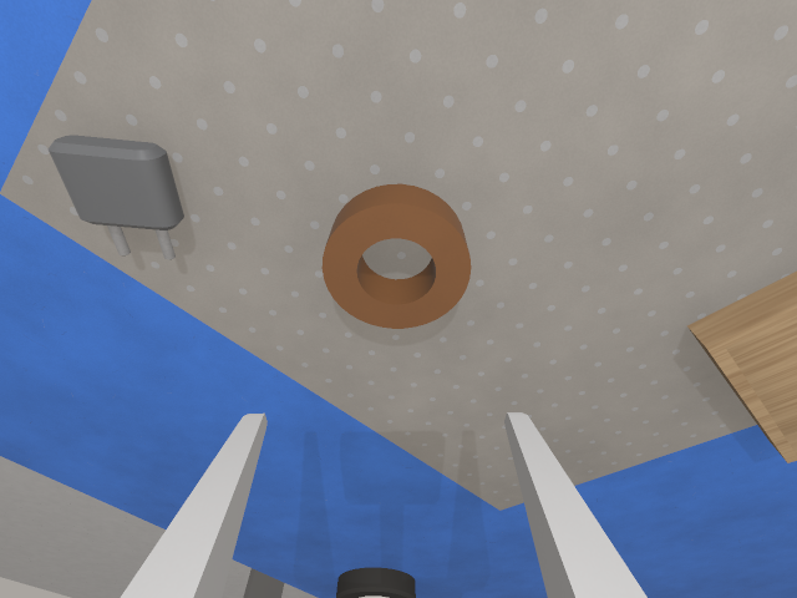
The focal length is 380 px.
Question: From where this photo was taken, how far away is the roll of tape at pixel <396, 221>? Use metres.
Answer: The roll of tape at pixel <396, 221> sits about 0.138 meters away.

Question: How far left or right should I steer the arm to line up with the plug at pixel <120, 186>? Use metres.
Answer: Maybe 0.096 meters left.

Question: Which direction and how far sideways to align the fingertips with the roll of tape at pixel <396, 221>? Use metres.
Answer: Maybe 0.004 meters right.

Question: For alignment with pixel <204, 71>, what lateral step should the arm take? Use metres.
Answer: Approximately 0.060 meters left.

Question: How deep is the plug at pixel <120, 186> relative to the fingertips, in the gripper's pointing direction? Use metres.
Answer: Close to 0.050 meters.

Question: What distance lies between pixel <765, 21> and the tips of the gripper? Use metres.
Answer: 0.175 meters, roughly.

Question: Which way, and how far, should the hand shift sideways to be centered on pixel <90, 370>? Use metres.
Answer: For pixel <90, 370>: 0.175 meters left.

